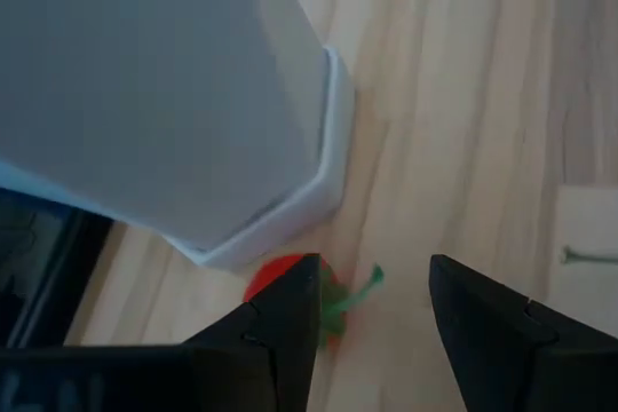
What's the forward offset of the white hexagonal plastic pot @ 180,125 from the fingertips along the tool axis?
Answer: 9 millimeters
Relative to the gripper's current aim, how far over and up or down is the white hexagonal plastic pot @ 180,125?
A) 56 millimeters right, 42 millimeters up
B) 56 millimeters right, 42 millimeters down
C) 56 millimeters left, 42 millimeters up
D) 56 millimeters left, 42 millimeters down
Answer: C)
